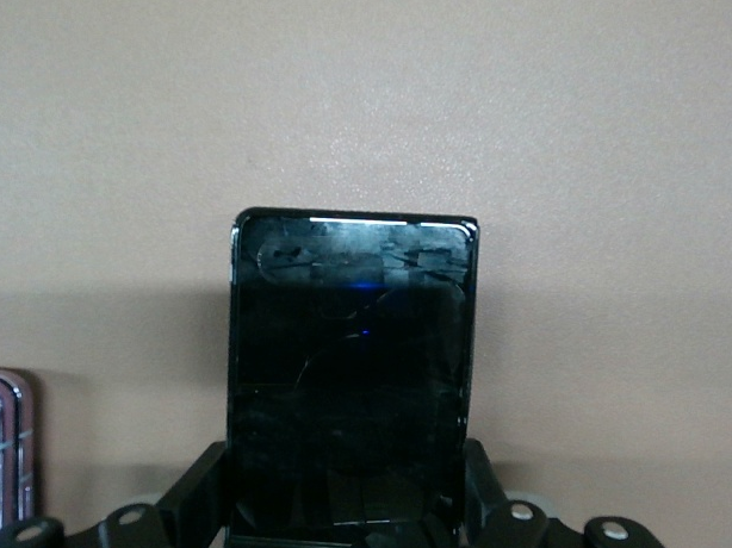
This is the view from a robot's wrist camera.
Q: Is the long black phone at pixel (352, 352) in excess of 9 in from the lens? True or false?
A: False
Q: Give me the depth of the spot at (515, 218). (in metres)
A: Somewhere near 0.142 m.
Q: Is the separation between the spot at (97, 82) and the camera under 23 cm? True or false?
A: True
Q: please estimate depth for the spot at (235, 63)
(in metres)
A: Roughly 0.138 m from the viewpoint.
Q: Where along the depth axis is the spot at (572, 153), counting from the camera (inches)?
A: It's about 5.5 in away.
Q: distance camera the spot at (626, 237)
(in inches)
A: Maybe 5.6 in.
